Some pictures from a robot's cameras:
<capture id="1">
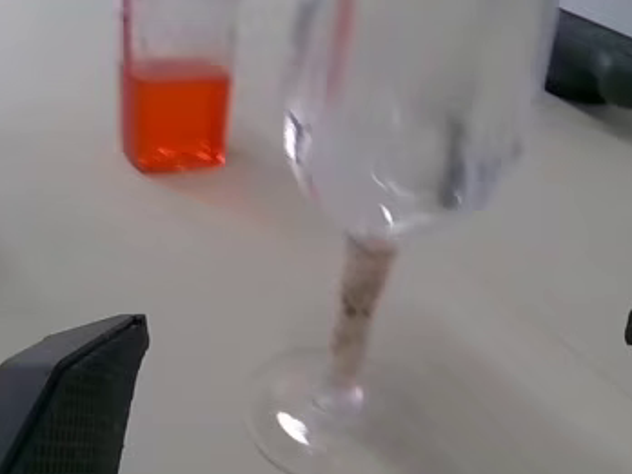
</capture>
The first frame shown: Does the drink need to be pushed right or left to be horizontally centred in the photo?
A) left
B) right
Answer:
B) right
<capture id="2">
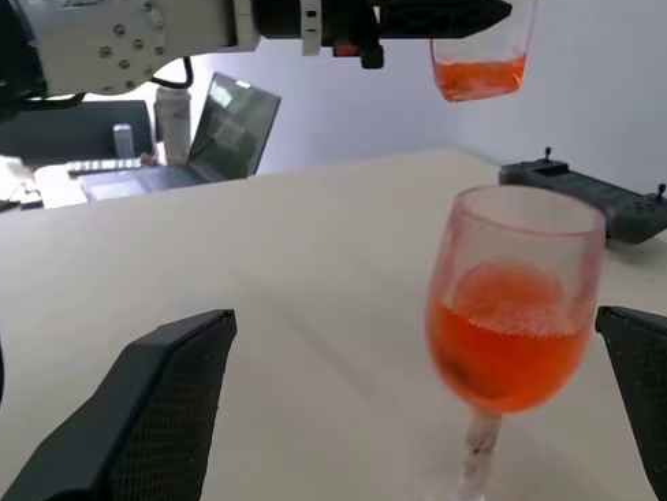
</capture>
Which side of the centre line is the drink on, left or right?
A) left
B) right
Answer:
B) right
